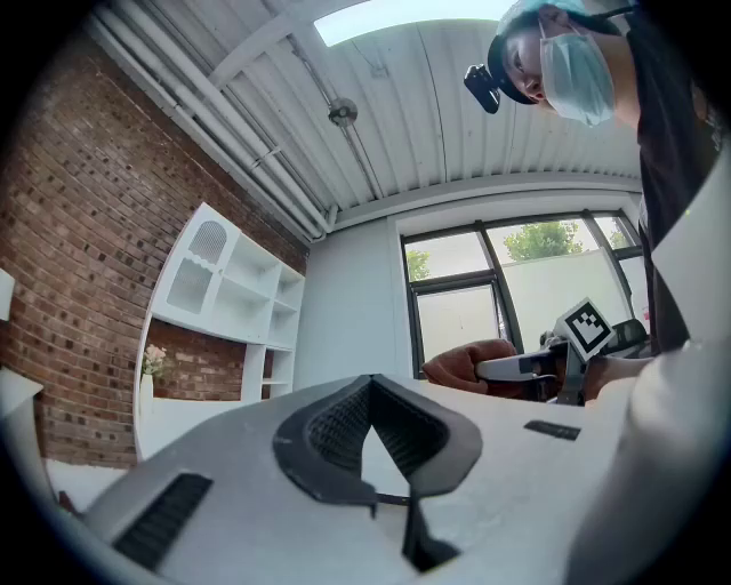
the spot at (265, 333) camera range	109.4 centimeters
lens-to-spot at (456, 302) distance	164.9 centimeters
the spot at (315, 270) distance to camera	205.8 centimeters
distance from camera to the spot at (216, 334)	77.8 centimeters
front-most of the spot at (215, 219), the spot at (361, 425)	the spot at (361, 425)
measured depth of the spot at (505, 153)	124.8 centimeters
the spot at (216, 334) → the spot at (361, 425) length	111.1 centimeters
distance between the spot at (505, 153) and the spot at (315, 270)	255.8 centimeters
